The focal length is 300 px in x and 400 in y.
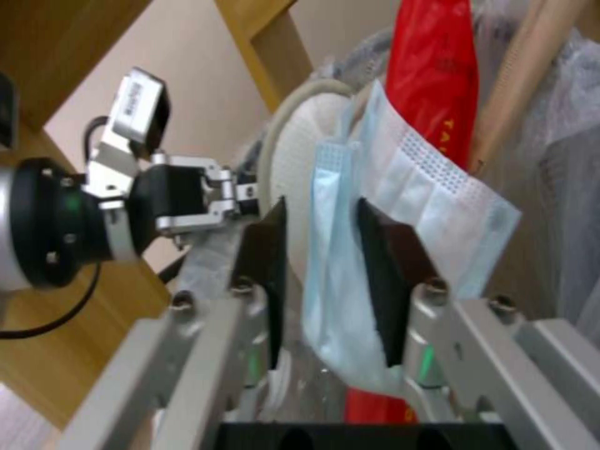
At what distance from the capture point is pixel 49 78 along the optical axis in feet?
2.028

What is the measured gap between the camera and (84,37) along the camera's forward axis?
0.590 meters

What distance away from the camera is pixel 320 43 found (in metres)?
0.925

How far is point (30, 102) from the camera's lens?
0.628 meters

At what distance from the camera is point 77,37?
0.589m

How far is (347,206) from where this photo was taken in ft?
0.435

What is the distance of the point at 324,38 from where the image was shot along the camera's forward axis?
0.922 meters
